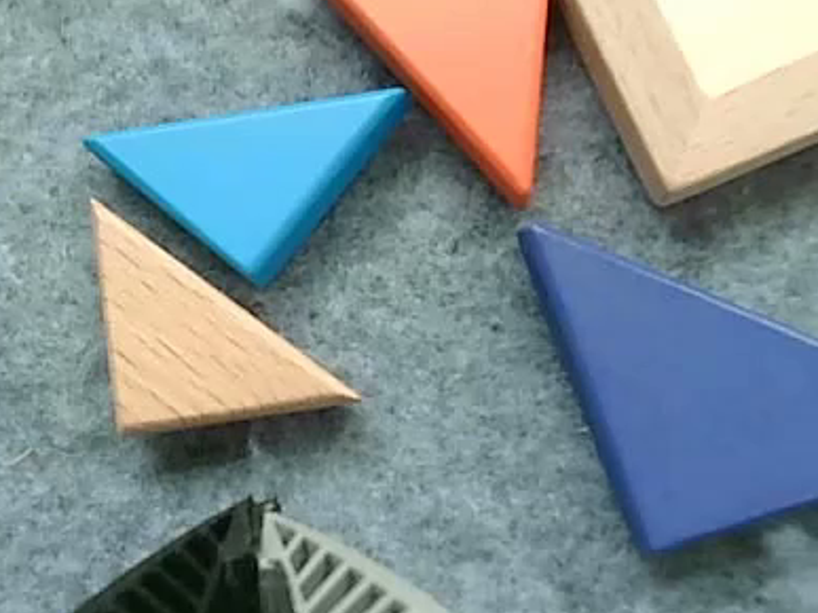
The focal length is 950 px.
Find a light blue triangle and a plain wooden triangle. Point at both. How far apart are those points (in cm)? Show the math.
Light blue triangle: pixel (254, 172), depth ≈ 13.4 cm
Plain wooden triangle: pixel (189, 335), depth ≈ 13.3 cm
Offset across the image ≈ 2.5 cm
Depth offset = 13.4 - 13.3 = 0.1 cm
Straight-line distance = √(offset across the image² + depth offset²) = √(2.5² + 0.1²) = 2.5 cm
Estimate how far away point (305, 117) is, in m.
0.134
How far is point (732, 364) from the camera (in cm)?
12.2
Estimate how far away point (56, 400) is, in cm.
14.6
